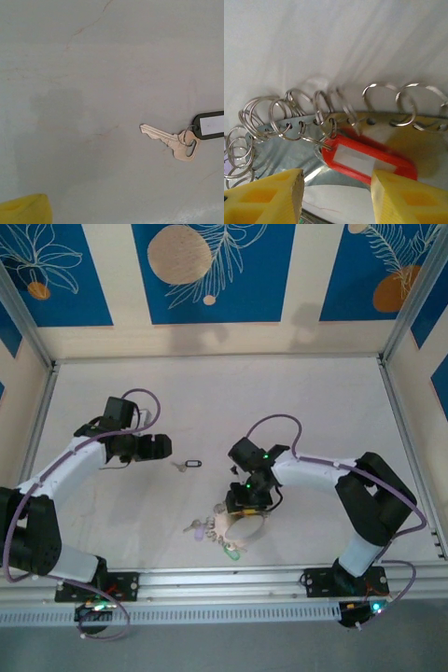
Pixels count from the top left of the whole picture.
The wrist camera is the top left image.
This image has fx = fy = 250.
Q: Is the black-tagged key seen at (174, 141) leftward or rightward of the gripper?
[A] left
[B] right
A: [B]
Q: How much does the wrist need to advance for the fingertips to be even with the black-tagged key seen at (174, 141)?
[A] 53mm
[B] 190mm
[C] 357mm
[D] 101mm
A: [D]
